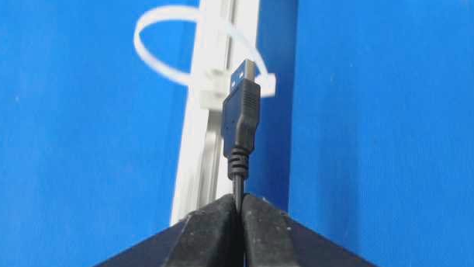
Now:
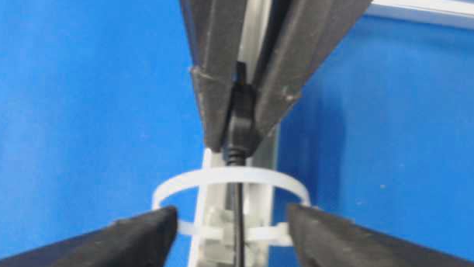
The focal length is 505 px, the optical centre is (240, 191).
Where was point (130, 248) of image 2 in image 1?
on the gripper
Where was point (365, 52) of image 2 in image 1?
out of view
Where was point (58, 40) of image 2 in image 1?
out of view
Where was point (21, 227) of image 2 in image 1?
[48, 98]
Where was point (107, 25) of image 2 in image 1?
out of view
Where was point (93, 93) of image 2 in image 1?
out of view
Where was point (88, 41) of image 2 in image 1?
out of view
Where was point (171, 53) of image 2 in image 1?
out of view
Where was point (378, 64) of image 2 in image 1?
out of view
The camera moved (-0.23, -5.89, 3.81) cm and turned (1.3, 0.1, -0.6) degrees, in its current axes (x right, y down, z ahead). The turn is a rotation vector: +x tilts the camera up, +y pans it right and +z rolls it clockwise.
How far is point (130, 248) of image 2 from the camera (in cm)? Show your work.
In image 1: it moves with the camera, so can't triangulate
Estimated depth ≈ 10.6 cm
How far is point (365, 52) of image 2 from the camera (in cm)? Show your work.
In image 1: out of view, so can't triangulate
Estimated depth ≈ 27.3 cm
